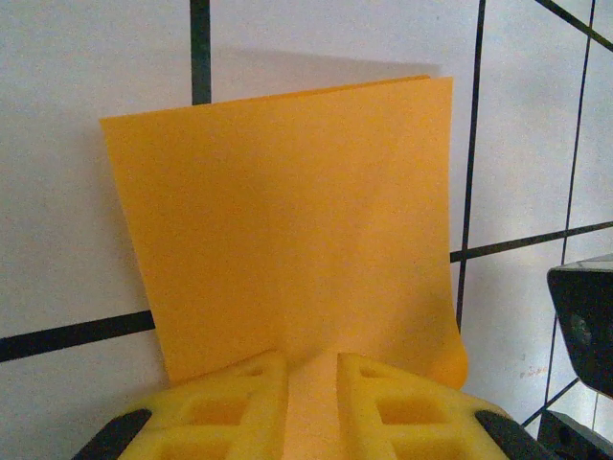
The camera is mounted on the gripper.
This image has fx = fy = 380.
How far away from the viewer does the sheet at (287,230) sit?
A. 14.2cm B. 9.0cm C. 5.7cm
B. 9.0cm
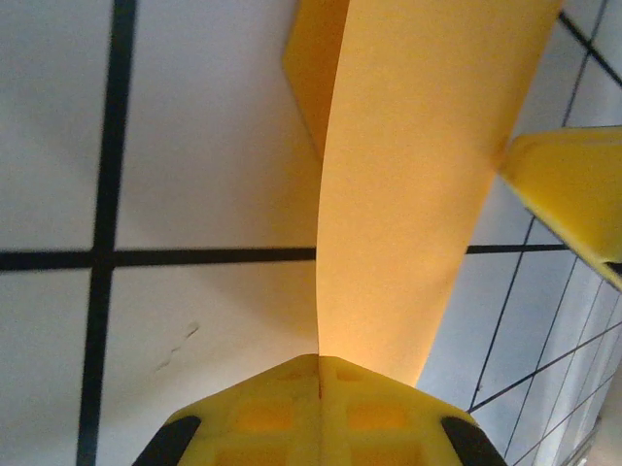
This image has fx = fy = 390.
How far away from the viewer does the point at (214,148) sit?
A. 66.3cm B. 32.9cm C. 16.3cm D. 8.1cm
D. 8.1cm
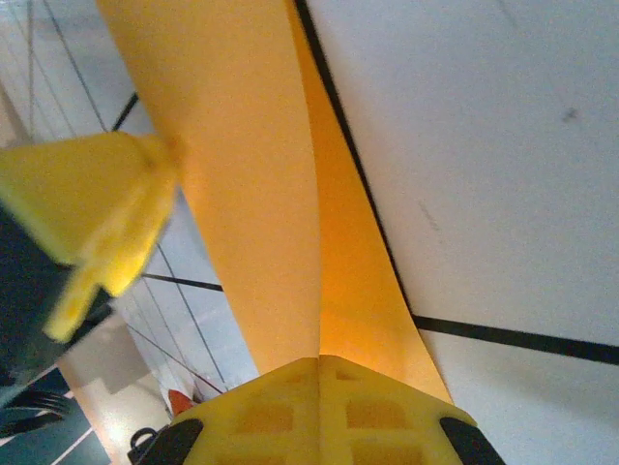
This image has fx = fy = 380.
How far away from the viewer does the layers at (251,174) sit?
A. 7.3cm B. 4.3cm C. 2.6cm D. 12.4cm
D. 12.4cm
